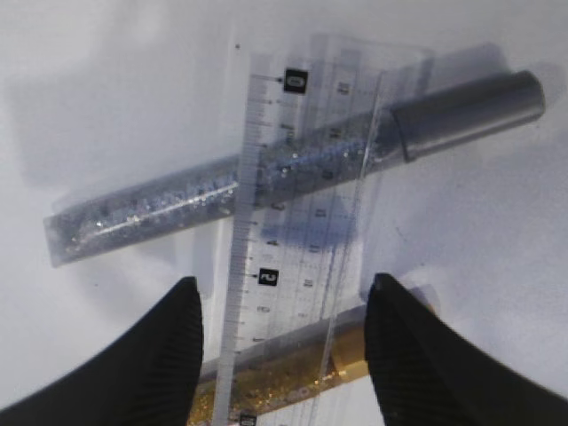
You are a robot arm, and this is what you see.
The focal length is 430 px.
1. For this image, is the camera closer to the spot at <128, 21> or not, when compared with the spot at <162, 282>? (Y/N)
Y
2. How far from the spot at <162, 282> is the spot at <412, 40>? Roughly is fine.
They're about 97 millimetres apart.
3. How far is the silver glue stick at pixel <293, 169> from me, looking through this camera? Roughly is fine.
The camera is 106 millimetres from the silver glue stick at pixel <293, 169>.
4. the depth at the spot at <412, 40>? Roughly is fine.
The depth is 105 millimetres.
